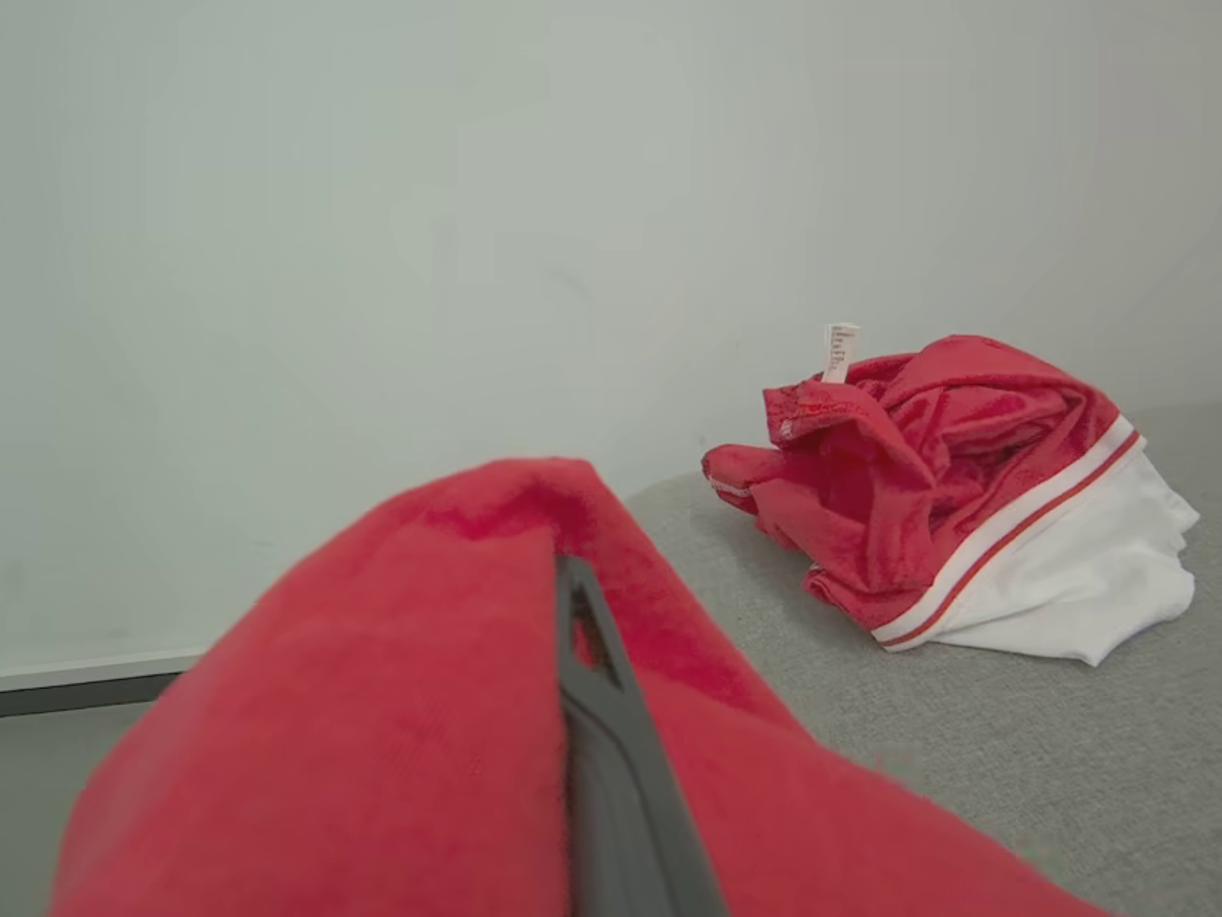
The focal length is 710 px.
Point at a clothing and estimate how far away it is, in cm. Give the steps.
Position in the image: (974, 502)
Edge pixels: (853, 617), (1093, 388)
Span in the image = √((1093 - 853)² + (617 - 388)²) = 332 px
Physical span ≈ 14.1 cm
Distance = focal length × physical span / span in the image = 710 × 14.1 / 332 = 30.2 cm
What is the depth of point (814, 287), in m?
0.655
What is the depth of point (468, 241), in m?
0.621
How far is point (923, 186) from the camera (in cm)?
61.3
